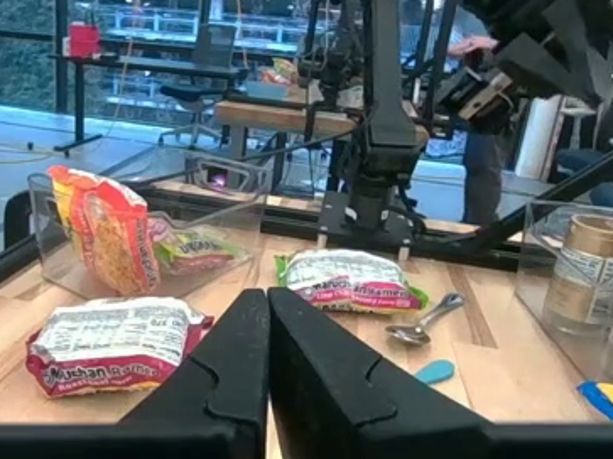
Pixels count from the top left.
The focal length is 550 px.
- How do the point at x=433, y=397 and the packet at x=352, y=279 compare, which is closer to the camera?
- the point at x=433, y=397
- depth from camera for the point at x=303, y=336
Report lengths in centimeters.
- 8.3cm
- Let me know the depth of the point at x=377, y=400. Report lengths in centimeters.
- 6.5cm
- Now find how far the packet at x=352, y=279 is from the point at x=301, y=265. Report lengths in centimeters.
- 5.6cm
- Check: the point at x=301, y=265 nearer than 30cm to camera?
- no
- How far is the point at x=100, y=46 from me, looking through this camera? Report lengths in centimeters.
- 428.5cm
